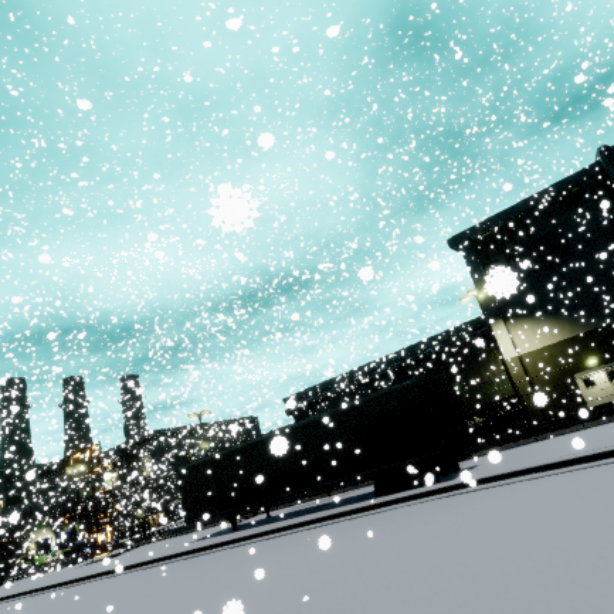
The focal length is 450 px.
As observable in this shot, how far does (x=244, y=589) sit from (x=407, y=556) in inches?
162

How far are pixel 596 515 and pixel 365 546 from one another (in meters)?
5.41

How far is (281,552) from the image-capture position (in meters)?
13.8

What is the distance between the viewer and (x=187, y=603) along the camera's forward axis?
36.2 feet

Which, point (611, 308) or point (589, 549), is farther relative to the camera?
point (611, 308)

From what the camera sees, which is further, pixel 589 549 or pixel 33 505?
pixel 33 505

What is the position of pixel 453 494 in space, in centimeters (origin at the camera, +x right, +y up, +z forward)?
(455, -572, 1370)

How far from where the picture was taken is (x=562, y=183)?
31.0 meters

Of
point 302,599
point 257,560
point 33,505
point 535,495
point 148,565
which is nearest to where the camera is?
point 302,599

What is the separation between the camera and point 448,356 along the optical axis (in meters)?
46.3

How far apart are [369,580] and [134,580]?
1437 cm

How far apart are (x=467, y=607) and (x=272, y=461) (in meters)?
16.2

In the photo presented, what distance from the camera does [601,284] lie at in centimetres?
2970

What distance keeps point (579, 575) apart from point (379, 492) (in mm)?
12668

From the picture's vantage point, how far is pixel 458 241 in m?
35.7

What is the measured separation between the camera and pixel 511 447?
20572mm

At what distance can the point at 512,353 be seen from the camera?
1288 inches

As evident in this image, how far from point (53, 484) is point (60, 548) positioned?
74.5 feet

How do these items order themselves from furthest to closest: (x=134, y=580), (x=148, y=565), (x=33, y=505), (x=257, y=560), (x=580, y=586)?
(x=33, y=505) > (x=148, y=565) > (x=134, y=580) > (x=257, y=560) > (x=580, y=586)

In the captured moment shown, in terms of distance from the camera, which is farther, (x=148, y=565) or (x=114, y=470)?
(x=114, y=470)

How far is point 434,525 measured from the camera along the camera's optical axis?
10.4 meters

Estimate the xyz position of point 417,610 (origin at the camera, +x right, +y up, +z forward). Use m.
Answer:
(1.43, -3.81, 5.73)

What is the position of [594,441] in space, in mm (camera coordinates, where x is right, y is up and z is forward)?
(8890, -4133, 13181)
